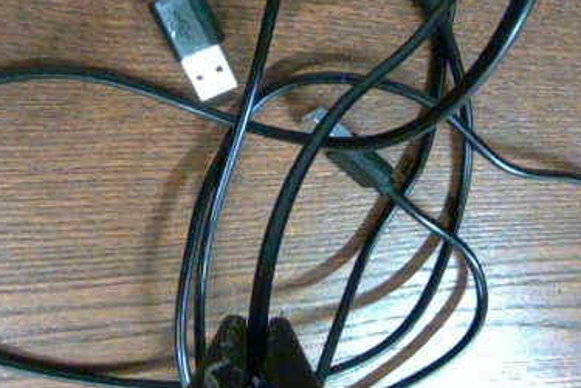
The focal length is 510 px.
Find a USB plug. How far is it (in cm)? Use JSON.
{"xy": [182, 8], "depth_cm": 13.5}
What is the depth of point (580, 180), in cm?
17.2
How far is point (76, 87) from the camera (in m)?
0.14
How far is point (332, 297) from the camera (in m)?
0.17
